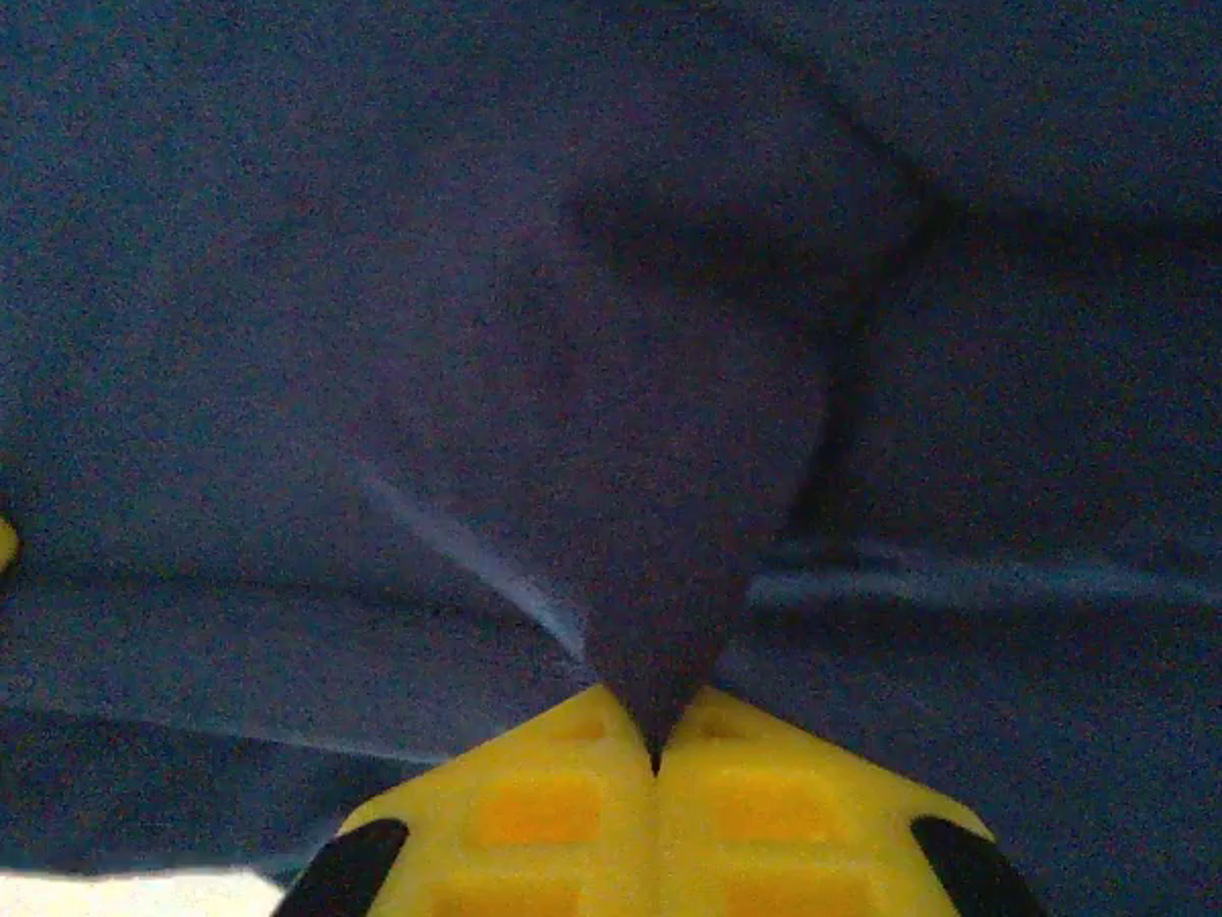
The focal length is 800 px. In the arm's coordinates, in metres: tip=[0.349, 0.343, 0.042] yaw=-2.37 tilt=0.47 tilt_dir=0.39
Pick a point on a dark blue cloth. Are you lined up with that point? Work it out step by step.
Dark blue cloth: pixel (306, 245)
Where the gripper would land: (735, 621)
Offset right in the image ≈ -0.067 m
Offset up in the image ≈ 0.054 m
Image right, in the arm's axes = (cos(yaw), sin(yaw)) = (cos(-2.37), sin(-2.37)) = (-0.717, -0.697)
Image up, in the arm's axes = (-sin(yaw), cos(yaw)) = (0.697, -0.717)
Move = offset right × image right + offset up × image up = -0.067 × (-0.717, -0.697) + 0.054 × (0.697, -0.717) = (0.086, 0.008) m
New position = tip + move = (0.349, 0.343) + (0.086, 0.008) = (0.435, 0.351) m
Distance to move = √(0.086² + 0.008²) = 0.086 m
Lined up (within 0.02 m)? 0.086 ≥ 0.02, so no
